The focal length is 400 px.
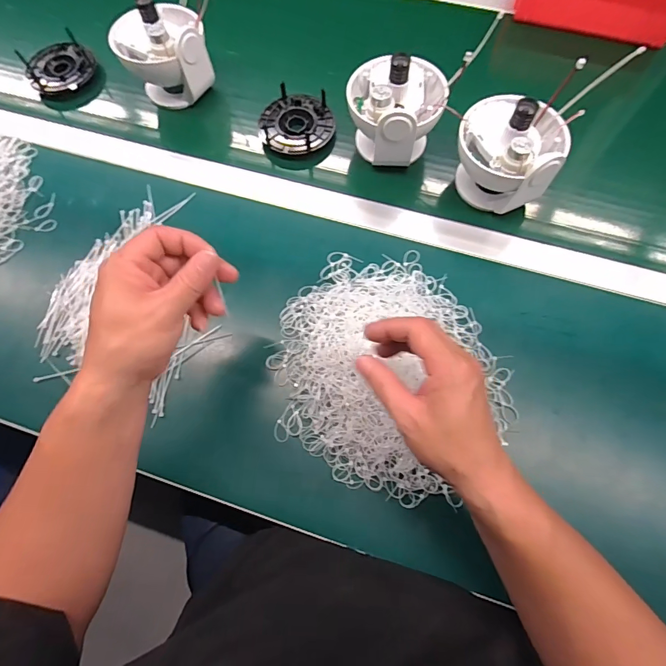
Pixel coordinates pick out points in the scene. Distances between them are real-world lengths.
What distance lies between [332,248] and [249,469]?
0.27 meters

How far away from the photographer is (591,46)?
0.59 m

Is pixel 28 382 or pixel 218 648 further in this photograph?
pixel 28 382

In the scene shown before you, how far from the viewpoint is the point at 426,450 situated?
281 millimetres

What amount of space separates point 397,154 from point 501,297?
211 millimetres

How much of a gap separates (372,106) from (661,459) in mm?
475

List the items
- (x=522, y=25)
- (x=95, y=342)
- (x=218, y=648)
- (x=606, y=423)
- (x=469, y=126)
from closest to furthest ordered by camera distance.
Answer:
1. (x=218, y=648)
2. (x=95, y=342)
3. (x=606, y=423)
4. (x=469, y=126)
5. (x=522, y=25)

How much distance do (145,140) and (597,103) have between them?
0.77 meters

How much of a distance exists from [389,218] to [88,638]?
1161mm

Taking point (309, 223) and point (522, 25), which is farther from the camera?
point (522, 25)

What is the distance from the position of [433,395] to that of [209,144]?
0.55 m

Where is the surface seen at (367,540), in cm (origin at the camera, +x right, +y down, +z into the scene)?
(3.3, 20.0, 38.6)

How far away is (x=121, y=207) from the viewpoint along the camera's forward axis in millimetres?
513

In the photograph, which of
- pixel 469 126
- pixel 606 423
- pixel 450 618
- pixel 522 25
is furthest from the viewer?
pixel 522 25

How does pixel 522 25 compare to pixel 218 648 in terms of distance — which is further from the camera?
pixel 522 25

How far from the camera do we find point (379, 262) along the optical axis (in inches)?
18.61

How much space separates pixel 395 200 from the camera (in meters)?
0.60

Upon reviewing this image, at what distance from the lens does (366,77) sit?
487mm

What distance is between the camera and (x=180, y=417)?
0.43 metres

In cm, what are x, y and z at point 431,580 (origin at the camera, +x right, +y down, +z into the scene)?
(8.8, 22.2, 35.8)

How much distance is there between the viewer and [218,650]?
239 millimetres

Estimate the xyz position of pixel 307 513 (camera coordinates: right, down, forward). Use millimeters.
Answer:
(-26, 182, 405)

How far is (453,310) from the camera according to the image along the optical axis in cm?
44.7
